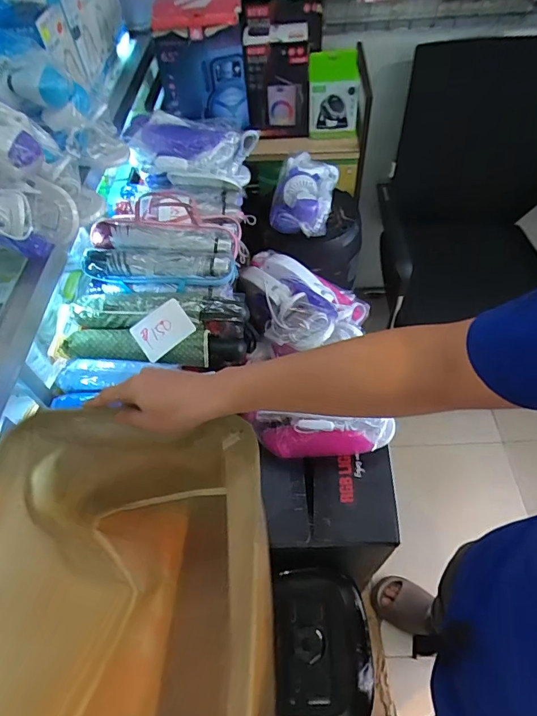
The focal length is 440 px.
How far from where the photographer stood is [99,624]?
0.51 m

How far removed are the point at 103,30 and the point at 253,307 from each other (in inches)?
28.13

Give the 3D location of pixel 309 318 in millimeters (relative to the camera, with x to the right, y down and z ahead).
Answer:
(71, -70, 774)

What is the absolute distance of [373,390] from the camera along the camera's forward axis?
421 mm

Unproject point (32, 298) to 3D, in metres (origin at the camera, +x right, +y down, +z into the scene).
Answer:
(-0.344, -0.087, 0.648)

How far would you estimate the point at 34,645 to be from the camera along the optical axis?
0.45 meters

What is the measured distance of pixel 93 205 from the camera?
734 mm

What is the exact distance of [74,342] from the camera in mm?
707

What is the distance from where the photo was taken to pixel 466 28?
126.4 cm

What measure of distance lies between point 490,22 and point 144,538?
1514 mm

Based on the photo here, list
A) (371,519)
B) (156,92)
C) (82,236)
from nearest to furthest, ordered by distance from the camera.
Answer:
(371,519), (82,236), (156,92)

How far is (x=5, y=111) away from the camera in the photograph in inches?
23.79

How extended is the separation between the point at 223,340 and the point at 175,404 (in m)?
0.27

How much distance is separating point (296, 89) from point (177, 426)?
93.9 centimetres

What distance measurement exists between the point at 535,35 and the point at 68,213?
4.961 feet

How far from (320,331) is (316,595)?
44.2 centimetres

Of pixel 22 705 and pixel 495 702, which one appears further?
pixel 22 705

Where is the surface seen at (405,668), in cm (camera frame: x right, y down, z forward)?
(35.5, 80.1, 114.8)

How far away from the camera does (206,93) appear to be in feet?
3.42

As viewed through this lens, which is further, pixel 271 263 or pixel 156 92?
pixel 156 92

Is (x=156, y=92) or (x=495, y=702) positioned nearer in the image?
(x=495, y=702)

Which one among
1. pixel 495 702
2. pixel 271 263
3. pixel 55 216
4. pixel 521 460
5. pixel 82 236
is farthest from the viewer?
pixel 521 460

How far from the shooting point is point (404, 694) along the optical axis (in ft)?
3.66
